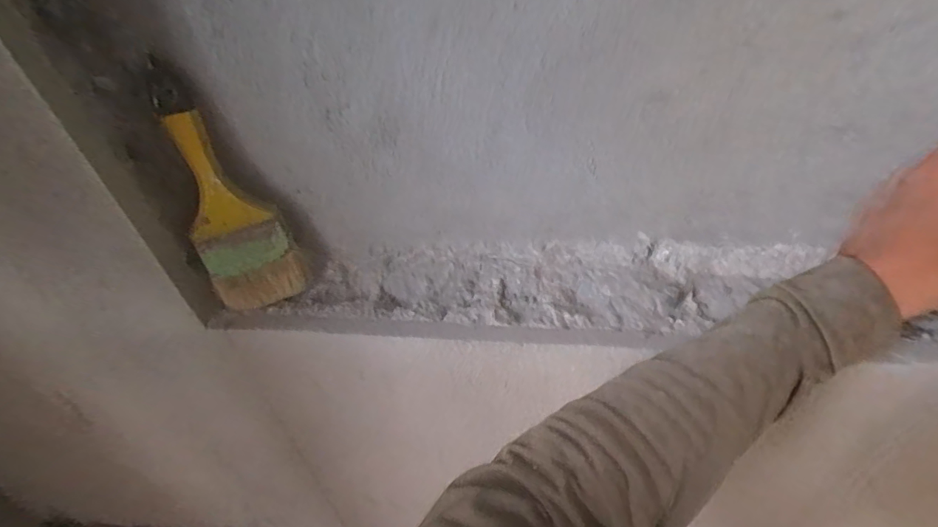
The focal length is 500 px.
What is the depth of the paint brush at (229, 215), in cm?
41.2
